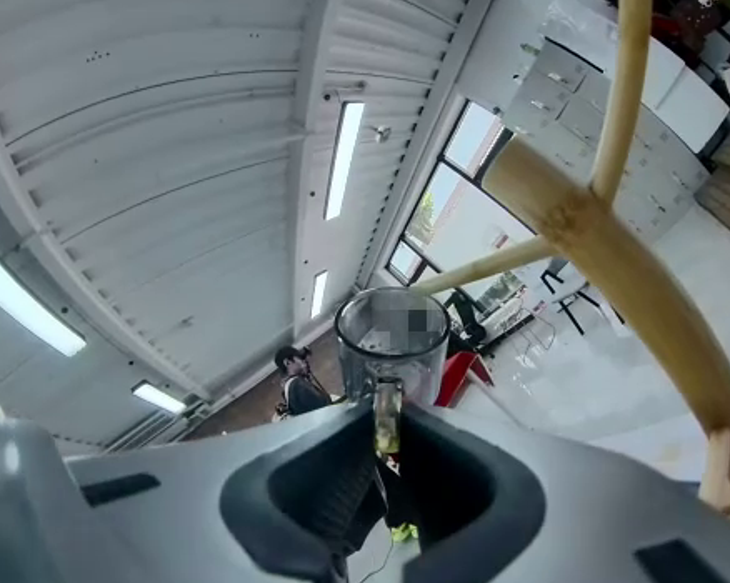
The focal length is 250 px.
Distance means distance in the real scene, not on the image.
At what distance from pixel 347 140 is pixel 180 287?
80.75 inches

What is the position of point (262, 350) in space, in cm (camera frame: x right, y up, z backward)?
(-189.3, -109.2, -446.6)

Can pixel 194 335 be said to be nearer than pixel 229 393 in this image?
Yes

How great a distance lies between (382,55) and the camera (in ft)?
5.73

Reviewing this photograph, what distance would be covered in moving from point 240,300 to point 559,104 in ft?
13.07

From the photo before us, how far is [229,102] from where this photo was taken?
52.30 inches

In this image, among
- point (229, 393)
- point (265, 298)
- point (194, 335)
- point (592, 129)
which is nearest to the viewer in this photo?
point (592, 129)

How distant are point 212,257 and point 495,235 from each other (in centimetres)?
311.0

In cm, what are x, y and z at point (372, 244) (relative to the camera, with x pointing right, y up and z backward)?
(13.4, 88.4, -461.4)

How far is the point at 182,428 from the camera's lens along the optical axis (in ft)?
11.47

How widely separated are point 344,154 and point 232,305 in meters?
2.24

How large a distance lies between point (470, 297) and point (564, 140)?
290.6cm

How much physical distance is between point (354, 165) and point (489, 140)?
5.848ft

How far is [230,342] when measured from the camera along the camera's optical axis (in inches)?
138.07

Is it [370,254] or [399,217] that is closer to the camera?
[399,217]

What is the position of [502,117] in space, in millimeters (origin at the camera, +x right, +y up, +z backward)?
(1312, 1695, -1921)

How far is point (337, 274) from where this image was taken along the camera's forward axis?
14.992ft

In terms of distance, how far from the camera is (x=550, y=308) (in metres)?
2.55

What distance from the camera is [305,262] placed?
353.5cm

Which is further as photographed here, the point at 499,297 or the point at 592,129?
the point at 499,297

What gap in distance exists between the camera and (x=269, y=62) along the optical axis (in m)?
1.27

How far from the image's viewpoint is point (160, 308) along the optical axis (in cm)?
214.1

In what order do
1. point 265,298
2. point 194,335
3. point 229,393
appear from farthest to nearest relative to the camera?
1. point 229,393
2. point 265,298
3. point 194,335
